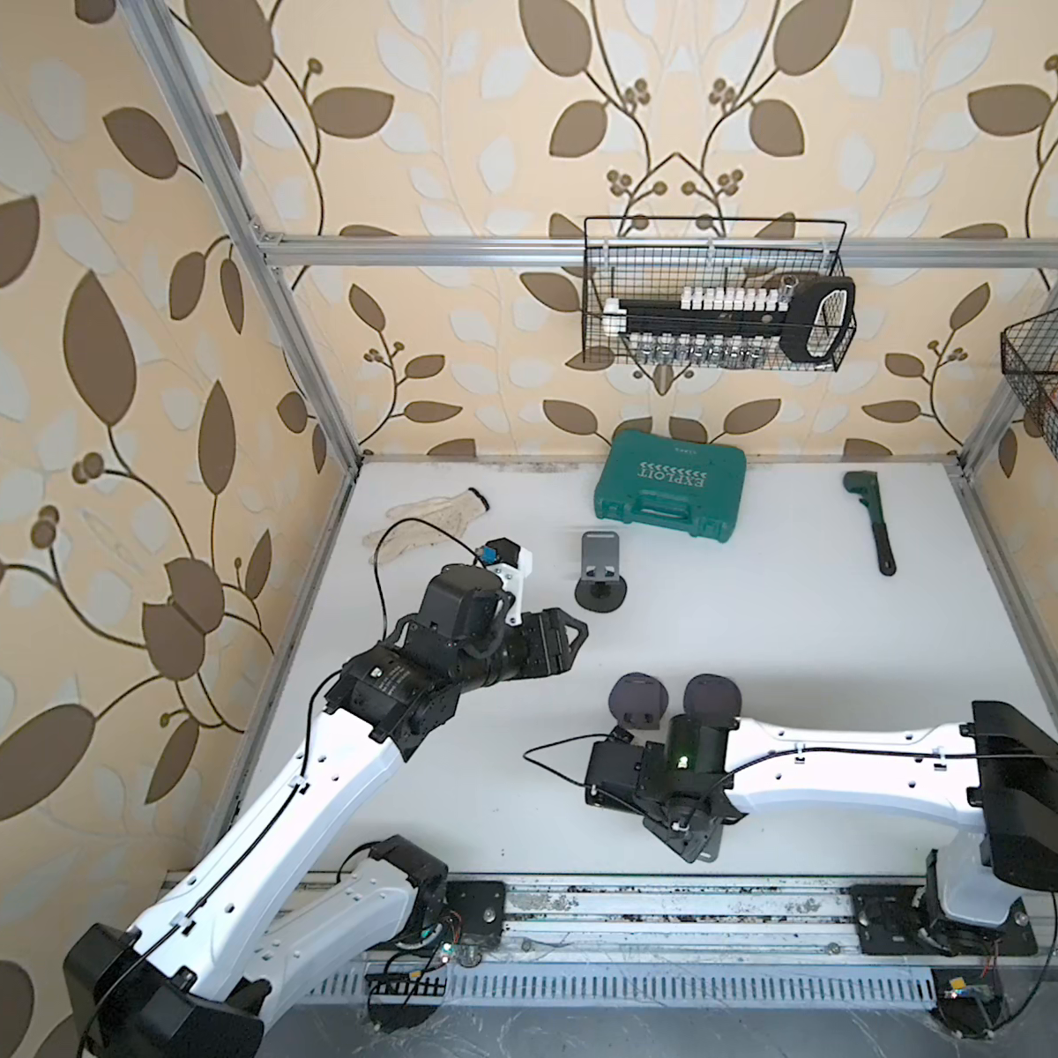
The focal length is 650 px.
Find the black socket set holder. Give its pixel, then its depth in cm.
(726, 325), 86.0 cm
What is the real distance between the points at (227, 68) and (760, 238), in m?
0.704
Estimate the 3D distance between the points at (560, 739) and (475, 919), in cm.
25.8
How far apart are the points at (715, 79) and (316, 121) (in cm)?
50.1
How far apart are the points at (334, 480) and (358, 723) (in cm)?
87.7
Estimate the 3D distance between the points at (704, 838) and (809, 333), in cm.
63.4
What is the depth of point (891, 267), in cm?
97.3
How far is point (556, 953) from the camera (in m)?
0.737
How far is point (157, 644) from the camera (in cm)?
75.4
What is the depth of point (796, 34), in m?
0.746
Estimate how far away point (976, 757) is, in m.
0.442
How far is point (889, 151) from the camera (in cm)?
83.9
